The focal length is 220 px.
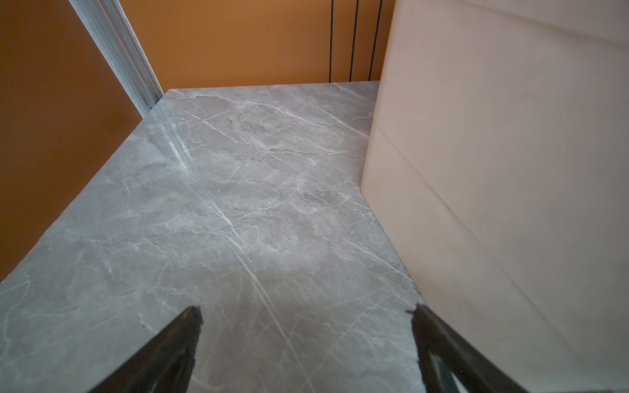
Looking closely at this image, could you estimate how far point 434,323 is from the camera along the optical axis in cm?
8.1

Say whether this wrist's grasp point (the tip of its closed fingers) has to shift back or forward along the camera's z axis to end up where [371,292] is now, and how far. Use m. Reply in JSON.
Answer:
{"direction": "forward", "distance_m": 0.072}

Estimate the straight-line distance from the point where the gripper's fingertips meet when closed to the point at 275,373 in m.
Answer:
0.074

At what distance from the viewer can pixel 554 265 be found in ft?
0.277

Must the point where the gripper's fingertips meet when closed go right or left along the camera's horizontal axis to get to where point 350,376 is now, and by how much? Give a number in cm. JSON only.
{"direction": "right", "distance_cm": 2.5}

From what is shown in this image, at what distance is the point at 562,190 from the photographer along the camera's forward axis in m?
0.077

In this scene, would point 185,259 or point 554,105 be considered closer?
point 554,105

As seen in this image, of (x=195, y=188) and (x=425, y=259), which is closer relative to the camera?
(x=425, y=259)

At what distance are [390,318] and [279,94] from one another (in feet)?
1.114

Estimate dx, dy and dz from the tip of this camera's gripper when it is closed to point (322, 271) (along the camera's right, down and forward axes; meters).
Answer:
(0.011, 0.009, 0.083)

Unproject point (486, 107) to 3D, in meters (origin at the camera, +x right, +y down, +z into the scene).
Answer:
(0.078, -0.035, 0.096)

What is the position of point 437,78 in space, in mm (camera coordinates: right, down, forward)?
(68, -57, 116)

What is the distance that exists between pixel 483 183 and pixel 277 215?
16.2 centimetres

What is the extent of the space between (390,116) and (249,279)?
159mm

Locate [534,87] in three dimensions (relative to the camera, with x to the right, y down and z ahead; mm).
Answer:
(81, -36, 79)

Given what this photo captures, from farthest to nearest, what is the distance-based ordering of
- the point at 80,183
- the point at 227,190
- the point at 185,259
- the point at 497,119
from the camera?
the point at 80,183, the point at 227,190, the point at 185,259, the point at 497,119

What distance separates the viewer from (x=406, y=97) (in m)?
0.140

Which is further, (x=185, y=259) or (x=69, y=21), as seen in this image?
(x=69, y=21)

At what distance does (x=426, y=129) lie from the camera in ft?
0.428

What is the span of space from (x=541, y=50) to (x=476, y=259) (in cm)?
9.0

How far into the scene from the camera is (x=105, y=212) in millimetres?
227

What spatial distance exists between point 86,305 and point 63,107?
26.5 centimetres

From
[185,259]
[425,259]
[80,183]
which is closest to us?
[425,259]

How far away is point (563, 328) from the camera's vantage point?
3.38 inches

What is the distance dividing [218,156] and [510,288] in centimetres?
28.4

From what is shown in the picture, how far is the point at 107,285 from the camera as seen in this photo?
0.178 metres

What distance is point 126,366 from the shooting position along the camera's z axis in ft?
0.212
